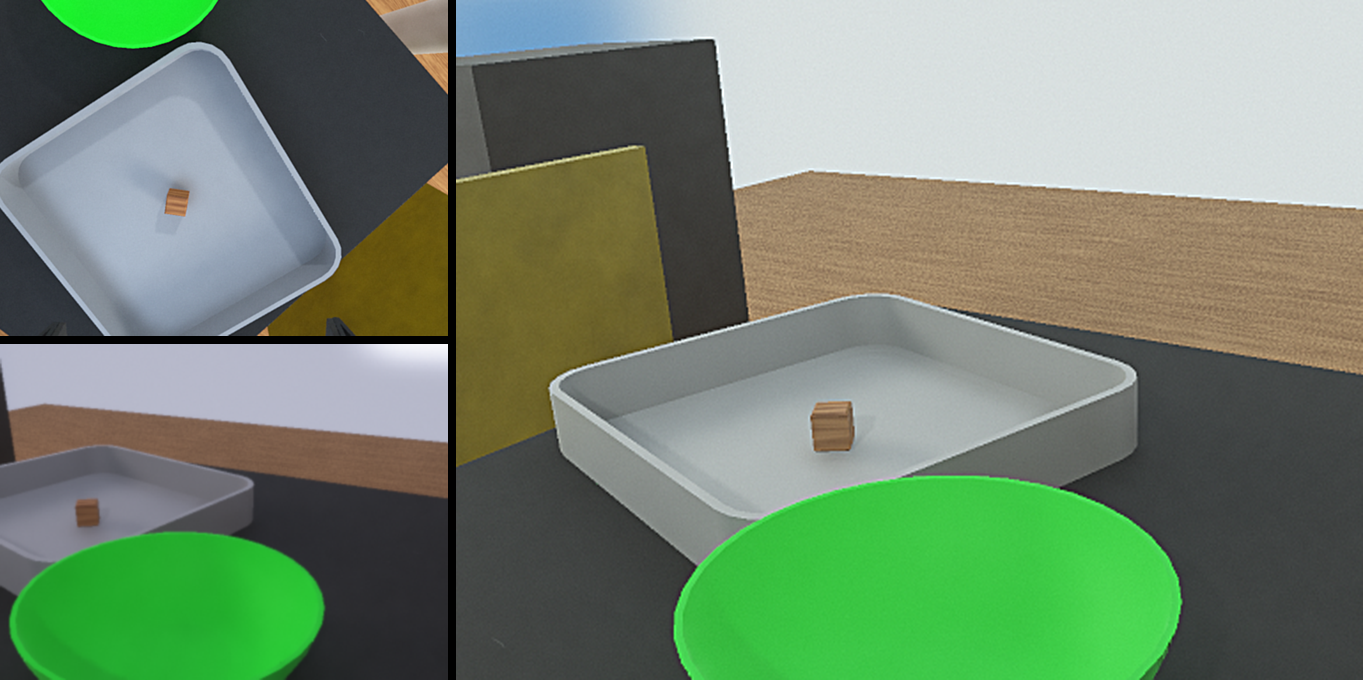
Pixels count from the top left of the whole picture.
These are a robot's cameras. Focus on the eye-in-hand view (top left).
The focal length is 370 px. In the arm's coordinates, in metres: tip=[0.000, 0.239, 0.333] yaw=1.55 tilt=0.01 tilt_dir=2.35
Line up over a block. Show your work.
Block: at (177, 202)
Going straight down, the gripper lands at: (211, 162)
Offset right in the picture ≈ -0.036 m
Offset up in the picture ≈ -0.037 m
Picture right, in the arm's axes = (cos(yaw), sin(yaw)) = (cos(1.55), sin(1.55)) = (0.021, 1.000)
Picture up, in the arm's axes = (-sin(yaw), cos(yaw)) = (-1.000, 0.021)
Move = offset right × picture right + offset up × picture up = -0.036 × (0.021, 1.000) + (-0.037) × (-1.000, 0.021) = (0.036, -0.037) m
Goal = tip + move = (0.000, 0.239) + (0.036, -0.037) = (0.036, 0.202) m
Length of the move = √(0.036² + (-0.037)²) = 0.052 m
Lined up before the move (within 0.02 m)? 0.052 ≥ 0.02, so no
